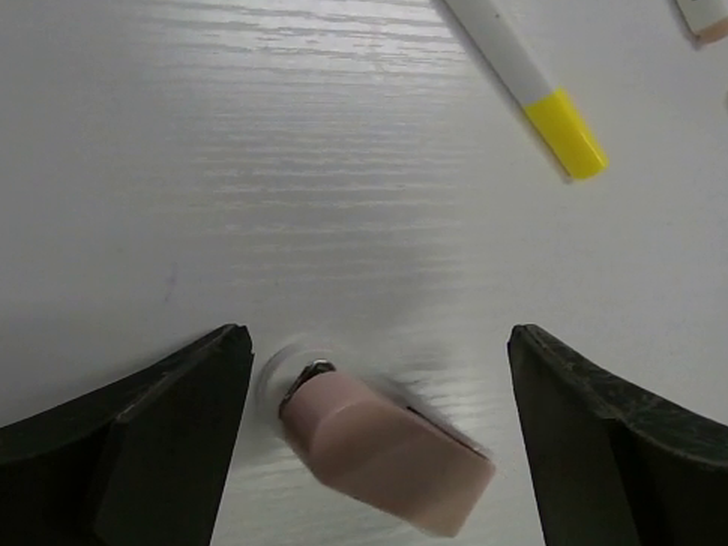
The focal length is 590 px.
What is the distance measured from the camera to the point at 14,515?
0.207ft

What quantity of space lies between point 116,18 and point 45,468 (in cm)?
10.3

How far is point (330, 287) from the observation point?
6.22 inches

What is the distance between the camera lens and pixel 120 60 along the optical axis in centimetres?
13.4

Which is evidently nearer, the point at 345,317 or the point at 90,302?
the point at 90,302

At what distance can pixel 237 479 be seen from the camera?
6.14 inches

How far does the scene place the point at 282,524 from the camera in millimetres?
162

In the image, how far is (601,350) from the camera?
0.634ft

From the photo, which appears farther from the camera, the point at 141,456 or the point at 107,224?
the point at 107,224

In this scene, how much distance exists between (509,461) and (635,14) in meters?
0.148

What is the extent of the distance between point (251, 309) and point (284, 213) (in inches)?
1.02

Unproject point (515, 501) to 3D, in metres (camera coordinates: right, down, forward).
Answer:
(0.050, 0.075, 0.189)

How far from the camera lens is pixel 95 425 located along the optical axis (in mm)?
85

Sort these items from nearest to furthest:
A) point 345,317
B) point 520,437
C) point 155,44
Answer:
1. point 155,44
2. point 345,317
3. point 520,437

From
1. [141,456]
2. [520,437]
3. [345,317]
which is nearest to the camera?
[141,456]

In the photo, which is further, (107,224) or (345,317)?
(345,317)

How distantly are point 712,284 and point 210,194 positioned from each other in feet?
0.585

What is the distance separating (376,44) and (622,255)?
0.348 feet

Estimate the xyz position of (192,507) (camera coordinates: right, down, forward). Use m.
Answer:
(-0.033, 0.045, 0.114)

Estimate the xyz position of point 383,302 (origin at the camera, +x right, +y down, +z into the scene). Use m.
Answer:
(0.006, 0.008, 0.164)

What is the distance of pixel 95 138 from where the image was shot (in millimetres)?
134

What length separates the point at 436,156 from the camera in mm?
163

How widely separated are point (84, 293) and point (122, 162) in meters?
0.031
